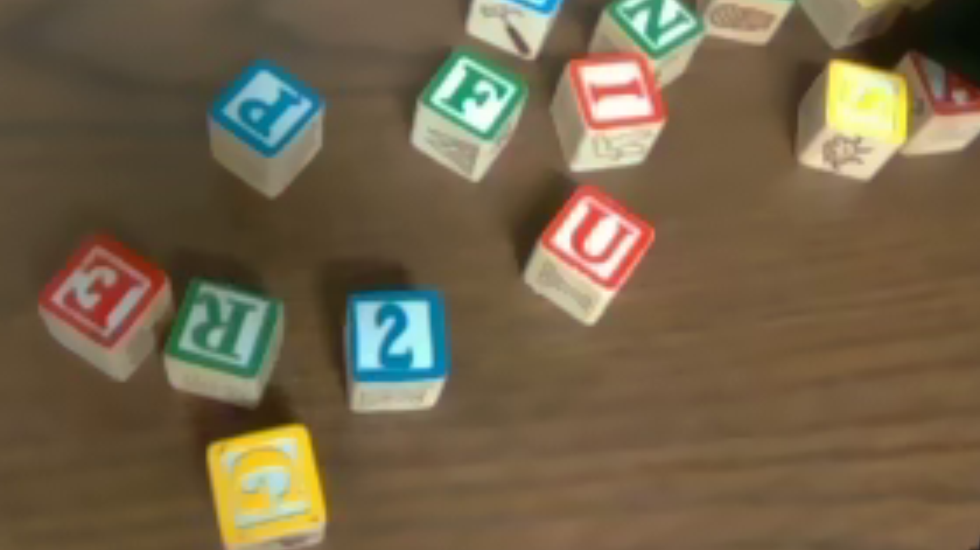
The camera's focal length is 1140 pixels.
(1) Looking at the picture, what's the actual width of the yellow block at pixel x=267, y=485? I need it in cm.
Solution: ~3.0 cm
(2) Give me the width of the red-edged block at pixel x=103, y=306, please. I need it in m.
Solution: ~0.036 m
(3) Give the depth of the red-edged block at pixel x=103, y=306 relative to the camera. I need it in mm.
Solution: ~350 mm
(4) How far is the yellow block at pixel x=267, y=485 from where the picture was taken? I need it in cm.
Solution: ~32.9 cm
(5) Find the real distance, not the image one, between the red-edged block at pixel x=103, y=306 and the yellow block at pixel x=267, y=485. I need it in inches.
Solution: ~3.0 in
